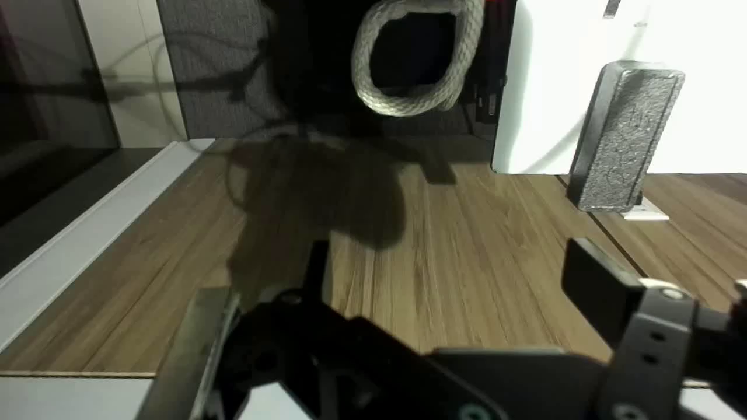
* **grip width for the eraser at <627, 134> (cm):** 6.5
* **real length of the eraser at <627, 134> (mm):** 134
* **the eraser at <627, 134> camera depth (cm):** 36.6
